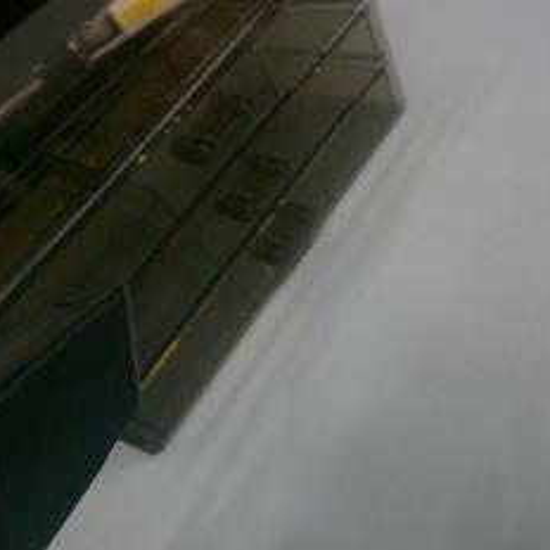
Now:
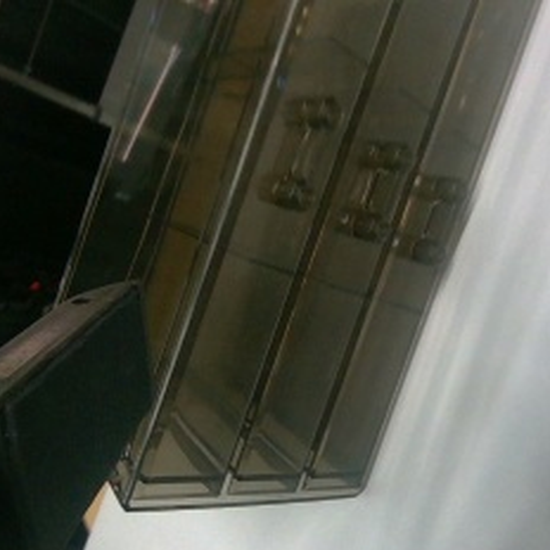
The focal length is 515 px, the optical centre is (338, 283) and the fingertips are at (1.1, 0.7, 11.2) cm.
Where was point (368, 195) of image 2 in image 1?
[249, 189]
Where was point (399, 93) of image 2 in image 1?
[290, 129]
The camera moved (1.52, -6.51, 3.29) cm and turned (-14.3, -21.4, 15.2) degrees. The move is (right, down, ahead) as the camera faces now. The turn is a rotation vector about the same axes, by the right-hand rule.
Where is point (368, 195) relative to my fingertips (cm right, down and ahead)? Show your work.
Same point in image 1: (249, 189)
Lens distortion: small
Corrected for the turn = (249, 189) rotated by (14.3, 21.4, -15.2) degrees = (401, 51)
Disparity in y = 51 - 195 = -144 px
Pixels from centre = 51 - 283 = -232 px
Depth = (focal length * move down - pixels from centre * move ahead) / disparity = (515 * (-6.51) - (-232) * 3.29) / (-144) = (-3352.65 - (-763.28)) / (-144) = -2589.37 / (-144) = 18.0 cm
Right of the camera = (x - centre x) * depth / focal length = (368 - 338) * 18.0 / 515 = 1.0 cm
Down from the camera = (y - centre y) * depth / focal length = (195 - 283) * 18.0 / 515 = -3.1 cm
Offset = (right, down, depth) - fingertips = (1.0, -3.1, 18.0) - (1.1, 0.7, 11.2) = (-0.1, -3.8, 6.8) cm
Between the fingers? no
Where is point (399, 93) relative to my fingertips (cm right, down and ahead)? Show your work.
Same point in image 1: (290, 129)
Lens distortion: small
Corrected for the turn = (290, 129) rotated by (14.3, 21.4, -15.2) degrees = (427, -37)
Disparity in y = -37 - 93 = -130 px
Pixels from centre = -37 - 283 = -320 px
Depth = (focal length * move down - pixels from centre * move ahead) / disparity = (515 * (-6.51) - (-320) * 3.29) / (-130) = (-3352.65 - (-1052.8)) / (-130) = -2299.85 / (-130) = 17.7 cm
Right of the camera = (x - centre x) * depth / focal length = (399 - 338) * 17.7 / 515 = 2.1 cm
Down from the camera = (y - centre y) * depth / focal length = (93 - 283) * 17.7 / 515 = -6.5 cm
Offset = (right, down, depth) - fingertips = (2.1, -6.5, 17.7) - (1.1, 0.7, 11.2) = (1.0, -7.2, 6.5) cm
Between the fingers? no
